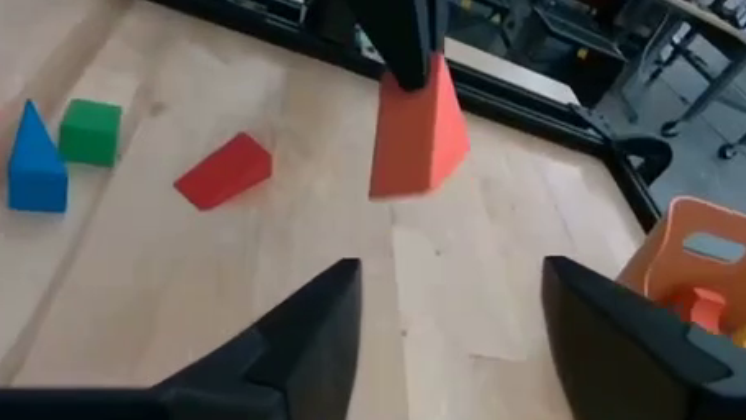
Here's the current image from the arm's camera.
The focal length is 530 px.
How far forward along the tool axis does the wedge at x=417, y=135 sit relative to the gripper's fingertips? Tell me briefly. -> Roughly 10.0 cm ahead of the tips.
You're looking through the wrist camera. How would you move to aim straight at the wedge at x=417, y=135? Tell me briefly. -> Correction is 0.3 cm left and 0.3 cm up.
